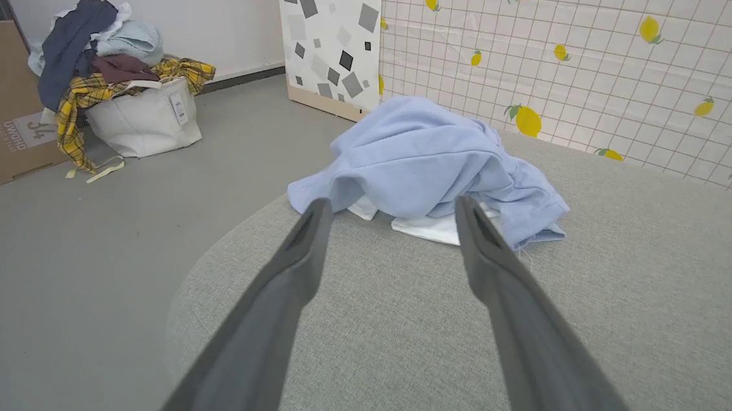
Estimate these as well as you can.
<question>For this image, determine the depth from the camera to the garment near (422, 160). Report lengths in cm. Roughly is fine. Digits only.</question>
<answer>26</answer>
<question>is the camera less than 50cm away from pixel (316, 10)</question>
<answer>No.</answer>
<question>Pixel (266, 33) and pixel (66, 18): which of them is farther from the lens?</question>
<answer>pixel (266, 33)</answer>
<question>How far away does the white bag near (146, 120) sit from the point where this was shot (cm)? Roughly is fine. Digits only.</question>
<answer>104</answer>
